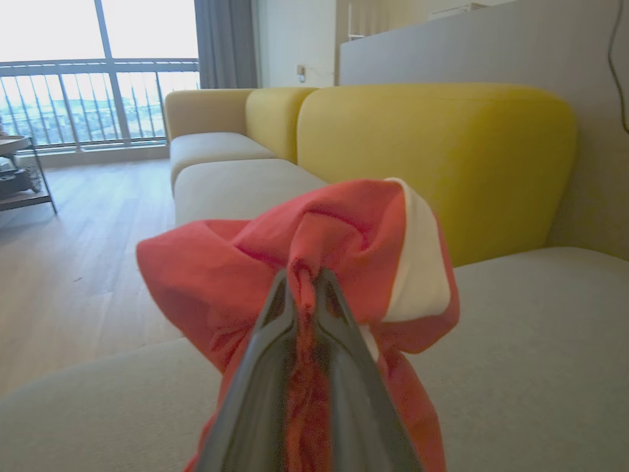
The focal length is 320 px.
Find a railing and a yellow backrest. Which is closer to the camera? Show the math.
Railing: pixel (77, 103), depth ~ 325.9 cm
Yellow backrest: pixel (474, 139), depth ~ 67.6 cm
Depths: 67.6 < 325.9
Closer: yellow backrest
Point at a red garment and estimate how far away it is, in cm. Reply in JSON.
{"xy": [357, 228], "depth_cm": 11.2}
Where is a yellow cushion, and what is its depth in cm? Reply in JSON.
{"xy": [272, 107], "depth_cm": 191.3}
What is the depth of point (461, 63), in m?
1.010
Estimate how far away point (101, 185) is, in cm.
256.2
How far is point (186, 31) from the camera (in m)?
3.332
